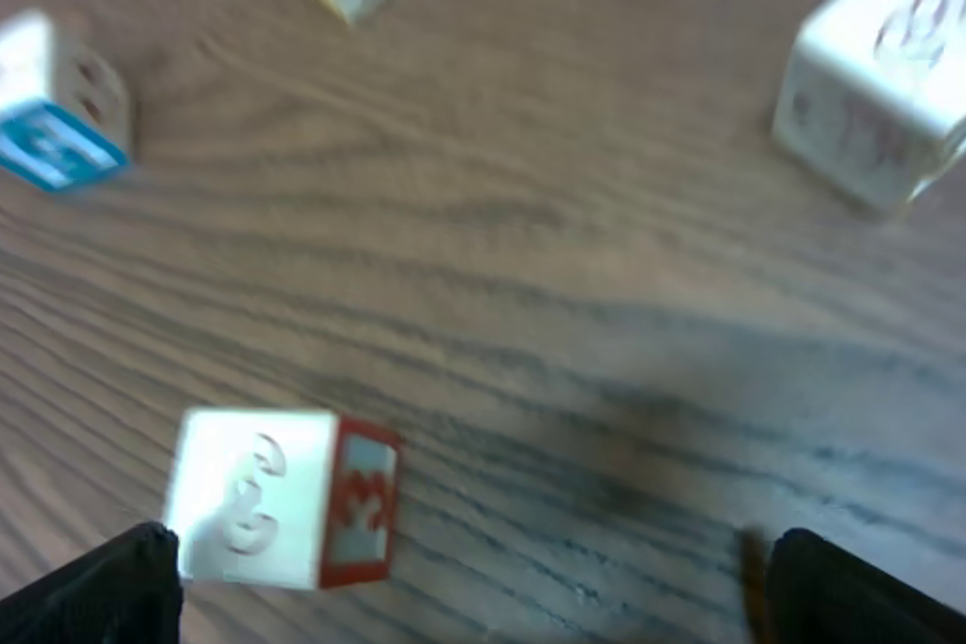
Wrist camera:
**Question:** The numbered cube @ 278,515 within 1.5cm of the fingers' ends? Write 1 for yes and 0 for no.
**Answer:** 0

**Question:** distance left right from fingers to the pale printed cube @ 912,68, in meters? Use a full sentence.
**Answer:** Compared with the fingertips, the pale printed cube @ 912,68 sits off to the side by 0.07m right.

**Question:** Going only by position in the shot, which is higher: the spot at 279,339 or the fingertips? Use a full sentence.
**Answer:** In the shot, the spot at 279,339 appears higher than the fingertips.

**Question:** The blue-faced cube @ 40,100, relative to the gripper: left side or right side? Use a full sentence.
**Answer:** With the gripper as reference, the blue-faced cube @ 40,100 sits to the left.

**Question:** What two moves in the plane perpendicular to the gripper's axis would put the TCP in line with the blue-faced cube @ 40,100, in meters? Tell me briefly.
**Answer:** Shift 0.12m left and 0.06m up.

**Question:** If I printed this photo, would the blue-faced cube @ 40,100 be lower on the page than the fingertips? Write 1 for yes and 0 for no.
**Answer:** 0.

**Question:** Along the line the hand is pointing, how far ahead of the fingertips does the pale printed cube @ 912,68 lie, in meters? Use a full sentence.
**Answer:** The axial distance from the jaws to the pale printed cube @ 912,68 is 0.03m.

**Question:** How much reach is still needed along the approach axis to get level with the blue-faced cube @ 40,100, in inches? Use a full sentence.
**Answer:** The remaining forward travel before the fingers are even with the blue-faced cube @ 40,100 is 4in.

